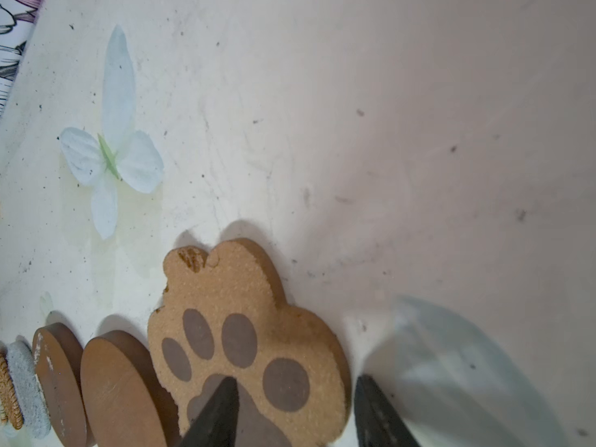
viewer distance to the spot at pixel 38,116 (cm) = 21
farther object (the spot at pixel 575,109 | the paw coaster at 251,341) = paw coaster at 251,341
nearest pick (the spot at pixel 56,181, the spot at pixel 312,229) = spot at pixel 312,229
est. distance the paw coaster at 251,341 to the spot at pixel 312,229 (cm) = 5
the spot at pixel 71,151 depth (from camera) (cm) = 19
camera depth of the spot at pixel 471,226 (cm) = 7
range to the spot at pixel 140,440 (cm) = 16
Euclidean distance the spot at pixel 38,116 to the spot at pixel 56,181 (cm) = 5
